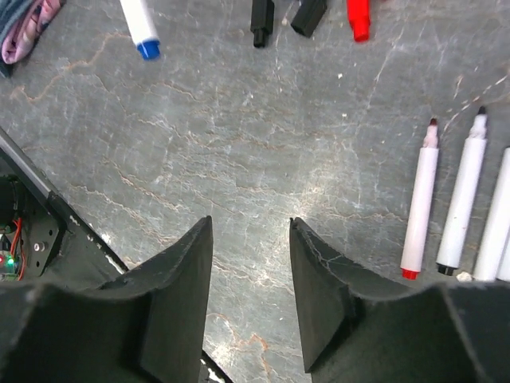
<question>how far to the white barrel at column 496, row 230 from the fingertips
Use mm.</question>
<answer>About 118 mm from the white barrel at column 496, row 230.</answer>
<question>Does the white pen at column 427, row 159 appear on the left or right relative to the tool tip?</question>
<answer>right</answer>
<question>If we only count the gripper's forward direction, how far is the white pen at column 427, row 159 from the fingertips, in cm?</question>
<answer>3.5 cm forward.</answer>
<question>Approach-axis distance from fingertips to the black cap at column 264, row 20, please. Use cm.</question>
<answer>Still 14.5 cm.</answer>
